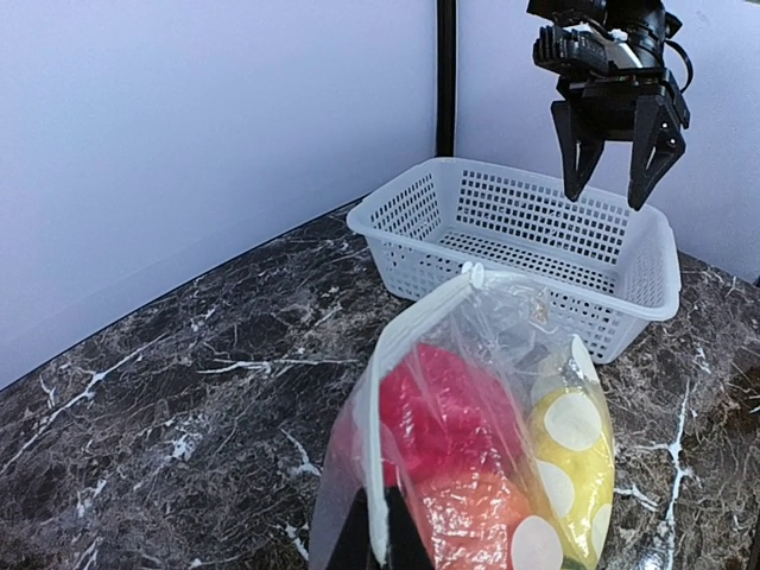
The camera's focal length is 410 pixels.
(1) With fingertips that can travel 11cm in a straight line, would the gripper fail to reach the orange-red round food at (468, 513)? True or false?
Solution: false
(2) Horizontally, is the bag at (468, 460) on the left of the gripper? True or false?
Solution: false
(3) If the gripper moves 8cm straight forward, do its fingertips undershoot the position level with the bag at (468, 460)? True or false?
Solution: false
